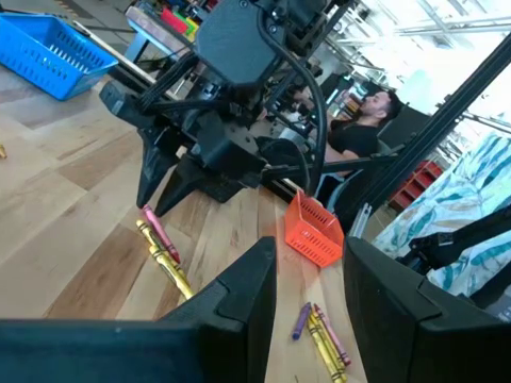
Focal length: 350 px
[request] Horizontal alignment with the pink crayon at [324, 317] requires moving which way, left or right?
(A) right
(B) left
[reply] A
[request] To aim at the pink crayon at [324, 317], must I shift up or down in what my camera sees?
(A) up
(B) down
[reply] B
[request] Find the depth of the pink crayon at [324, 317].
(A) 478 mm
(B) 815 mm
(C) 2369 mm
(D) 1390 mm
[reply] A
